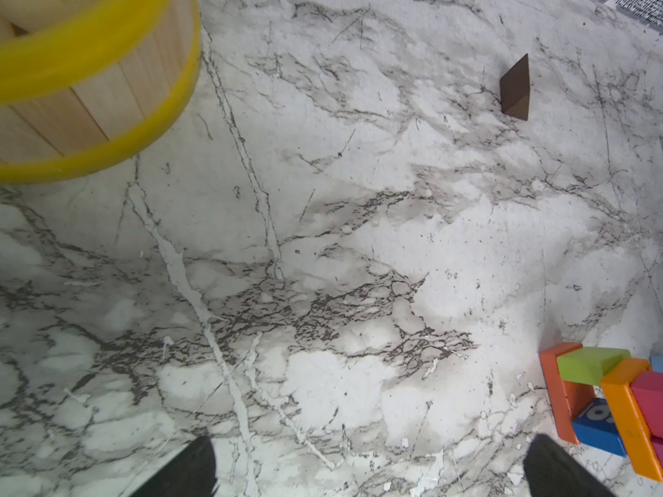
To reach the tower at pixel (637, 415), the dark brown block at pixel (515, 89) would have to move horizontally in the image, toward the right.
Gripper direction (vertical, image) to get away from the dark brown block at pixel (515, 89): down.
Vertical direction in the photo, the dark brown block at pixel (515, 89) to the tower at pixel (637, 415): down.
